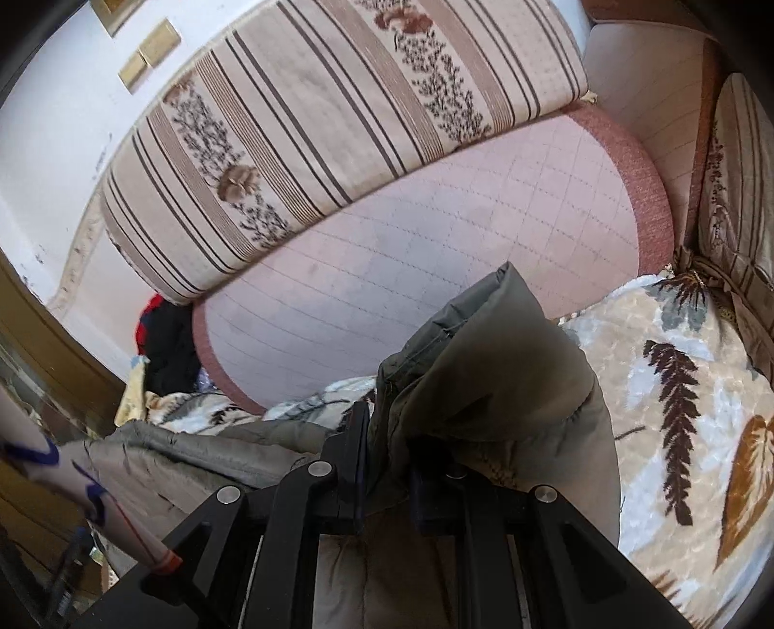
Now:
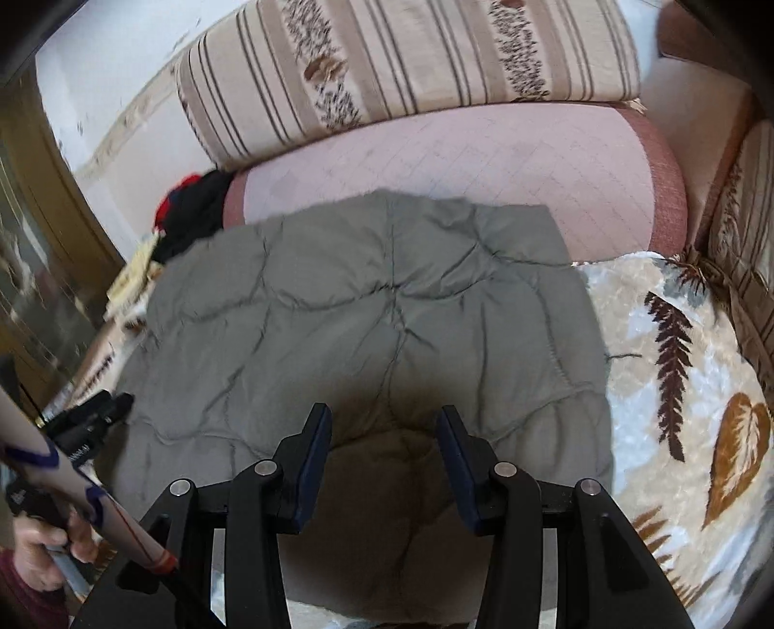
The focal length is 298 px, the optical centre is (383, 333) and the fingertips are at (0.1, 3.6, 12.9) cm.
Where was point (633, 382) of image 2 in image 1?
[637, 461]
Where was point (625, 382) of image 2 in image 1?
[628, 465]
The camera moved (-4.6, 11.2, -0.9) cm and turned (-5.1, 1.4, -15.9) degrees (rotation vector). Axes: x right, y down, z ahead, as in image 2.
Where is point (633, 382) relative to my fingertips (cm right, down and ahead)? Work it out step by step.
Match in image 1: (637, 461)
Lens distortion: too large to triangulate
Depth ≈ 20.1 cm
Right of the camera ≈ 23.3 cm
Down from the camera ≈ 4.6 cm
Offset = (right, down, depth) - fingertips = (23.3, 4.6, 20.1) - (0.1, 3.6, 12.9) = (23.2, 1.0, 7.2) cm
Would closing now pinch that exact spot? no
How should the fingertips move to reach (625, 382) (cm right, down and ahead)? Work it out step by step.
Match in image 1: (628, 465)
Lens distortion: too large to triangulate
Depth ≈ 20.5 cm
Right of the camera ≈ 22.4 cm
Down from the camera ≈ 4.6 cm
Offset = (right, down, depth) - fingertips = (22.4, 4.6, 20.5) - (0.1, 3.6, 12.9) = (22.3, 1.0, 7.6) cm
Would closing now pinch that exact spot? no
